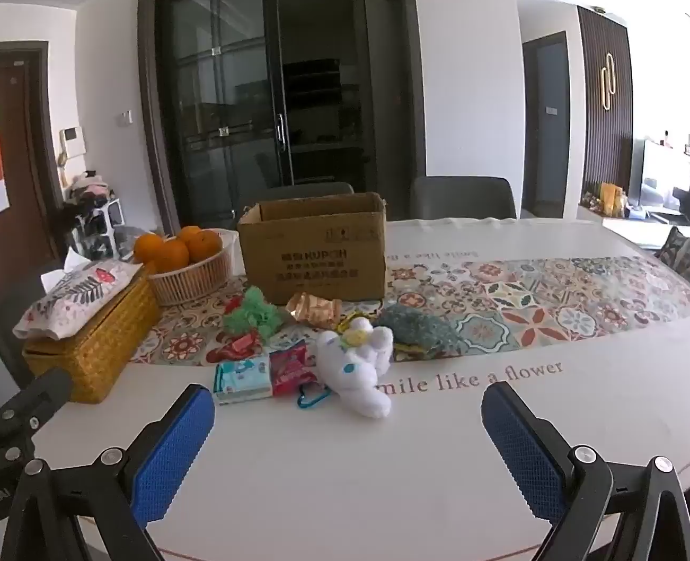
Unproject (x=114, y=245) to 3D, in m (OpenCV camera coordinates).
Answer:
(-1.416, -0.226, 1.637)

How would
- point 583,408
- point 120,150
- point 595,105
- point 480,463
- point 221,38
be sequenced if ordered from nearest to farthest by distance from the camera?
point 480,463 → point 583,408 → point 221,38 → point 120,150 → point 595,105

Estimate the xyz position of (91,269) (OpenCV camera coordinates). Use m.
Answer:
(-0.402, -0.022, 0.404)

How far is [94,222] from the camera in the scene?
5.072 feet

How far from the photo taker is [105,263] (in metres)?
0.435

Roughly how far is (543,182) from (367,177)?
2.337m

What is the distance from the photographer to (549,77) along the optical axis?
240.5 cm

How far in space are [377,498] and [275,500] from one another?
0.094 metres

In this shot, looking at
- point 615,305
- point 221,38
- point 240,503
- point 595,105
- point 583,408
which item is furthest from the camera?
point 595,105

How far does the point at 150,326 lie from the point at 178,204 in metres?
1.599

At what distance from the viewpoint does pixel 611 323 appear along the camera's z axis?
41.7 cm

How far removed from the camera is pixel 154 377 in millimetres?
404

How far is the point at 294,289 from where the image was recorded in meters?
0.534

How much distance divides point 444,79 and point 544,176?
2.254 meters

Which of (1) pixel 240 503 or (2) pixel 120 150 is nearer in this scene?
(1) pixel 240 503

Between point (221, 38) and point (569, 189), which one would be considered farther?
point (569, 189)

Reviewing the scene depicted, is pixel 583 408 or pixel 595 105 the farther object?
pixel 595 105

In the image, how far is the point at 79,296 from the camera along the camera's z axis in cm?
35.7

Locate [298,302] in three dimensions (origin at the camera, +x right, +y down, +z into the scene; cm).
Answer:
(-7.2, 3.4, 50.2)

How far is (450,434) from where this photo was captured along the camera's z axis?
0.301 meters

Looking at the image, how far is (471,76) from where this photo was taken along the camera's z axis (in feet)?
4.528

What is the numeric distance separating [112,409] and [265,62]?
69.75 inches

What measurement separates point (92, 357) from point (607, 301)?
0.865m
